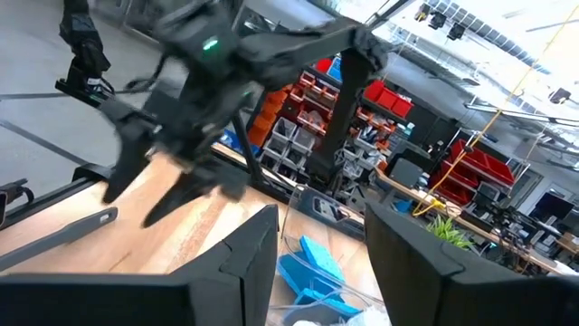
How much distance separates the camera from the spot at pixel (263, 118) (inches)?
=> 99.4
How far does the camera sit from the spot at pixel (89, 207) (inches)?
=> 15.0
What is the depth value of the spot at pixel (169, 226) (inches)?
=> 16.8
